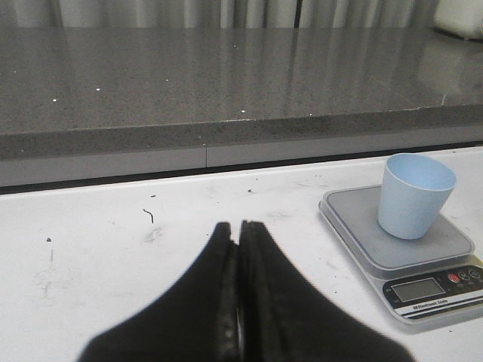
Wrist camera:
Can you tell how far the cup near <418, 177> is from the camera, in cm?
44.1 cm.
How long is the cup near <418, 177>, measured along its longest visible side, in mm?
100 mm.
